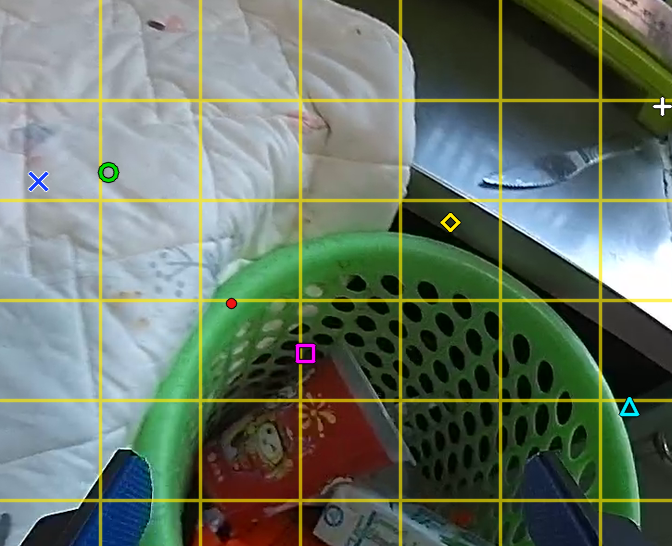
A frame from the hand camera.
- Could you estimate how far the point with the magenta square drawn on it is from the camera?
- Depth: 37.1 cm.
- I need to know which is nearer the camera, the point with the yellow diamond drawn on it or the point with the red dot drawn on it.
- It's the point with the red dot drawn on it.
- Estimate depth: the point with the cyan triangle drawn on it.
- Maybe 41.5 cm.
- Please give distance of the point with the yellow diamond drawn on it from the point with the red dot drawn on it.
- Approximately 13.7 cm.
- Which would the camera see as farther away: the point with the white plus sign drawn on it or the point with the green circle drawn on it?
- The point with the white plus sign drawn on it.
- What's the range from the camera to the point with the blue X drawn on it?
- Around 20.4 cm.
